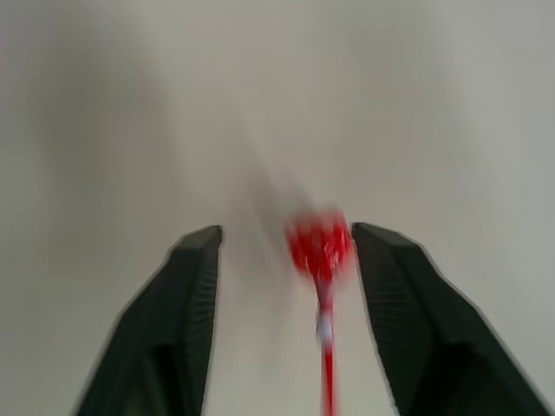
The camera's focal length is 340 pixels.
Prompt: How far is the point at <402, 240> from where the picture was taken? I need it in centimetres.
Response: 8.1 centimetres.

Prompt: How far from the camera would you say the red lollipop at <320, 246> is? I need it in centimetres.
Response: 12.3 centimetres.

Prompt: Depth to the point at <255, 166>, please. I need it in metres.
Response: 0.139 metres.

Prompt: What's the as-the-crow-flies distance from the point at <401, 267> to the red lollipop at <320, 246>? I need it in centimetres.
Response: 5.3 centimetres.

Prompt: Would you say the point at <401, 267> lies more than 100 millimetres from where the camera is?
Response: No.

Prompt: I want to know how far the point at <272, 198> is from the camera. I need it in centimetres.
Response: 13.5 centimetres.

